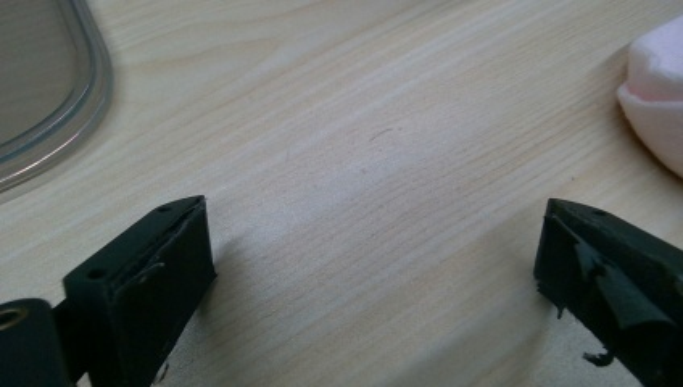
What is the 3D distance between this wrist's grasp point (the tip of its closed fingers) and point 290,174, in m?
0.029

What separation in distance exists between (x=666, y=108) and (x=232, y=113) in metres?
0.141

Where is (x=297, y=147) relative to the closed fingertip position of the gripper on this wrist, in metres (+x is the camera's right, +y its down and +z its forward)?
(-0.025, -0.023, 0.005)

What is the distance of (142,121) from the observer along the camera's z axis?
0.124m

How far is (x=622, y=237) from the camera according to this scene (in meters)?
0.066

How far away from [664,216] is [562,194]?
30 millimetres

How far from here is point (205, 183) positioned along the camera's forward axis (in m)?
0.113

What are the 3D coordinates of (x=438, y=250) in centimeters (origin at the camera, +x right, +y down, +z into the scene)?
(2.8, 1.7, 10.2)

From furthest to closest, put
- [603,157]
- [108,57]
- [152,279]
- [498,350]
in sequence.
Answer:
[108,57] → [603,157] → [498,350] → [152,279]

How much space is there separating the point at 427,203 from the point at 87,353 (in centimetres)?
8.9

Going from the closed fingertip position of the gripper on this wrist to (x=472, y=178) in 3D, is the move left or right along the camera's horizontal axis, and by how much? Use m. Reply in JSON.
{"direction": "right", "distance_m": 0.033}

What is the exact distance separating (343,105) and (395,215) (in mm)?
45

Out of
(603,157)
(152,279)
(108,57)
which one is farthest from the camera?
(108,57)

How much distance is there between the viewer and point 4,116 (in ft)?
0.405

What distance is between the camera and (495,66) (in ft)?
0.438

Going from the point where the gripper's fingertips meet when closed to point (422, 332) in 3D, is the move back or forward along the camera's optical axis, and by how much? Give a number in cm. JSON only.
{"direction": "back", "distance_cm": 2.1}

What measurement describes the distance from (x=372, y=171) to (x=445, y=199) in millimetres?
24

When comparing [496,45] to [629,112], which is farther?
[496,45]

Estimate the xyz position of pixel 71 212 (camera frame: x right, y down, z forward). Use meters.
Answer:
(-0.085, 0.006, 0.109)

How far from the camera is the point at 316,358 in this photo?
9.0 cm

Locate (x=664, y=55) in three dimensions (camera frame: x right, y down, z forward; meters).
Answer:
(0.105, -0.045, 0.114)

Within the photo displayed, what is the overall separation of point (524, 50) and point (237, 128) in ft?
0.376

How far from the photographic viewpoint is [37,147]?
4.57 inches

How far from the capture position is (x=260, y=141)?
4.72 inches

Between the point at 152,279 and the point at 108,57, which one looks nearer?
the point at 152,279

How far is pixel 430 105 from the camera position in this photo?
125 millimetres

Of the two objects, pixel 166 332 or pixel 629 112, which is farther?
pixel 629 112
